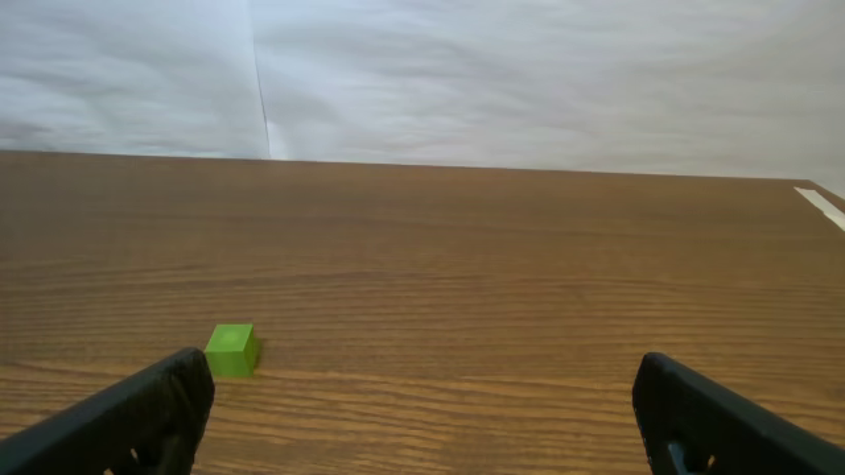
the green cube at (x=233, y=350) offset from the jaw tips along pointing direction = 15.0 cm
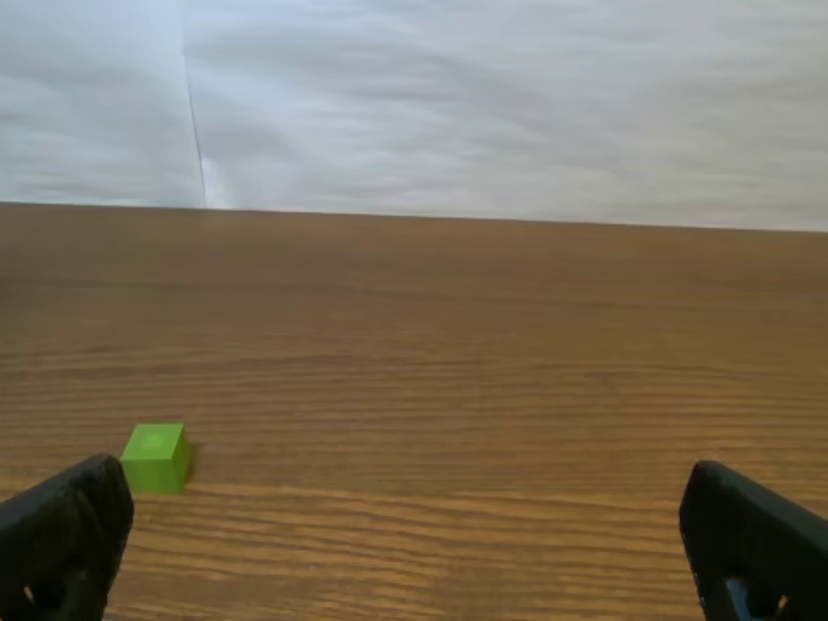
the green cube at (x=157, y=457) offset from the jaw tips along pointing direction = 15.0 cm
